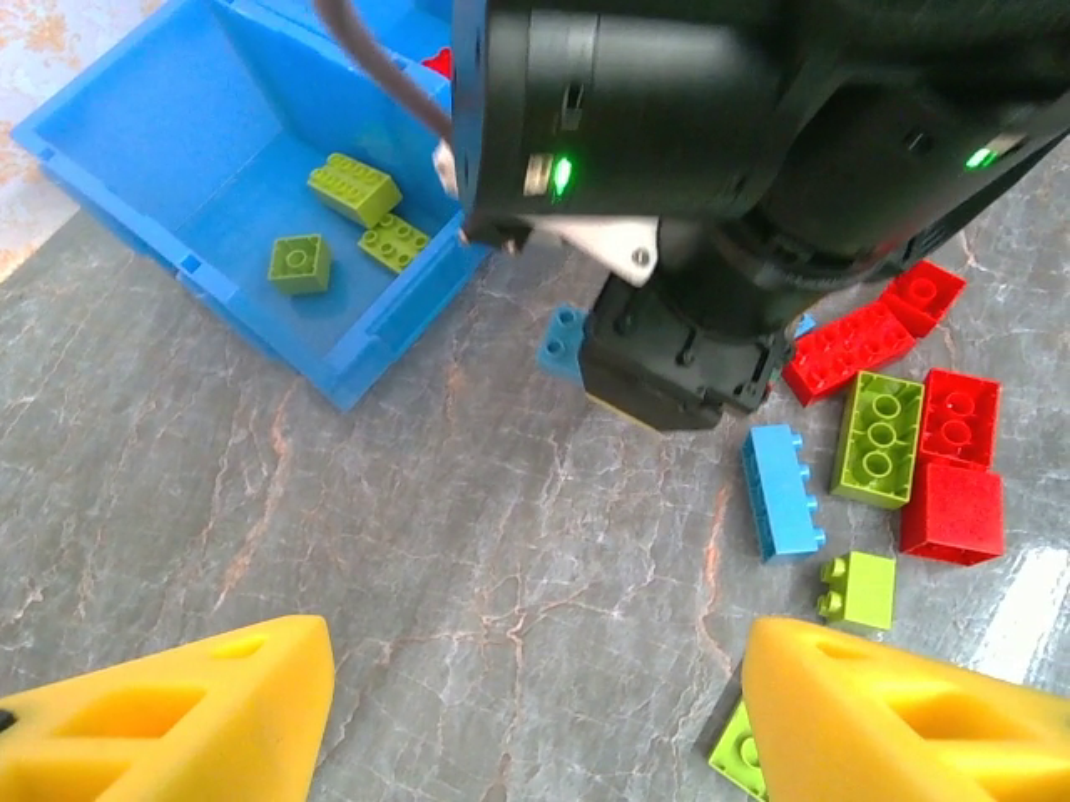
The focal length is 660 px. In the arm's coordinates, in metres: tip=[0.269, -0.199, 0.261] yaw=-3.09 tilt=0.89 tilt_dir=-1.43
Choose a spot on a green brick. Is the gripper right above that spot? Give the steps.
Green brick: at (881, 413)
Going straight down, the gripper lands at: (596, 686)
Gap right in the image ≈ 0.156 m
Gap up in the image ≈ 0.130 m
Image right, in the arm's axes = (cos(yaw), sin(yaw)) = (cos(-3.09), sin(-3.09)) = (-0.999, -0.052)
Image up, in the arm's axes = (-sin(yaw), cos(yaw)) = (0.052, -0.999)
Move = gap right × image right + gap up × image up = 0.156 × (-0.999, -0.052) + 0.130 × (0.052, -0.999) = (-0.149, -0.138) m
Target = tip + move = (0.269, -0.199) + (-0.149, -0.138) = (0.120, -0.337) m
Length of the move = √((-0.149)² + (-0.138)²) = 0.203 m
Lined up (within 0.02 m)? 0.203 ≥ 0.02, so no
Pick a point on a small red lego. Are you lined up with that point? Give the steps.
Small red lego: at (953, 517)
Going straight down, the gripper lands at: (596, 686)
Gap right in the image ≈ 0.168 m
Gap up in the image ≈ 0.068 m
Image right, in the arm's axes = (cos(yaw), sin(yaw)) = (cos(-3.09), sin(-3.09)) = (-0.999, -0.052)
Image up, in the arm's axes = (-sin(yaw), cos(yaw)) = (0.052, -0.999)
Move = gap right × image right + gap up × image up = 0.168 × (-0.999, -0.052) + 0.068 × (0.052, -0.999) = (-0.164, -0.077) m
Target = tip + move = (0.269, -0.199) + (-0.164, -0.077) = (0.105, -0.276) m
Length of the move = √((-0.164)² + (-0.077)²) = 0.181 m
Lined up (within 0.02 m)? 0.181 ≥ 0.02, so no
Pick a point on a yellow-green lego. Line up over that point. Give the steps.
Yellow-green lego: at (395, 243)
Going straight down, the gripper lands at: (596, 686)
Gap right in the image ≈ -0.117 m
Gap up in the image ≈ 0.265 m
Image right, in the arm's axes = (cos(yaw), sin(yaw)) = (cos(-3.09), sin(-3.09)) = (-0.999, -0.052)
Image up, in the arm's axes = (-sin(yaw), cos(yaw)) = (0.052, -0.999)
Move = gap right × image right + gap up × image up = -0.117 × (-0.999, -0.052) + 0.265 × (0.052, -0.999) = (0.131, -0.259) m
Target = tip + move = (0.269, -0.199) + (0.131, -0.259) = (0.400, -0.458) m
Length of the move = √(0.131² + (-0.259)²) = 0.290 m
Already lined up (within 0.02 m)? 0.290 ≥ 0.02, so no
